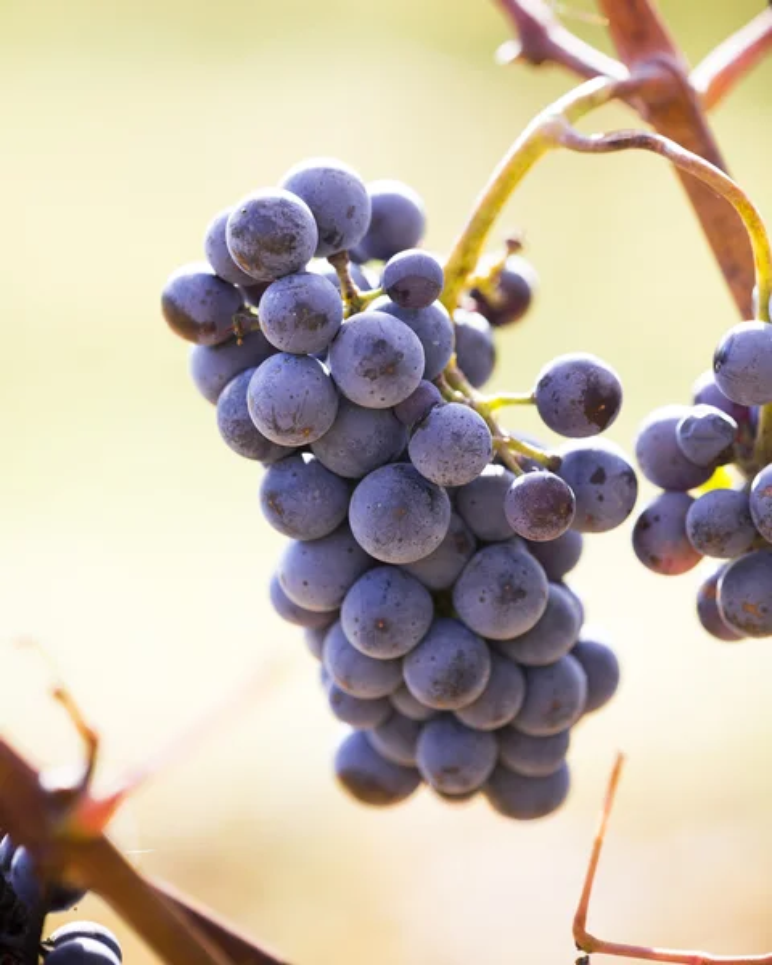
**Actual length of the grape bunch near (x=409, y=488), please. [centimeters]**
The actual length of the grape bunch near (x=409, y=488) is close to 10 centimeters.

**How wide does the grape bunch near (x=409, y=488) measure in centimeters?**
From the image, the width of the grape bunch near (x=409, y=488) is estimated at 5 centimeters.

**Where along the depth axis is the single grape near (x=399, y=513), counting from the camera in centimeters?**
Measured from the camera, the single grape near (x=399, y=513) is 23 centimeters away.

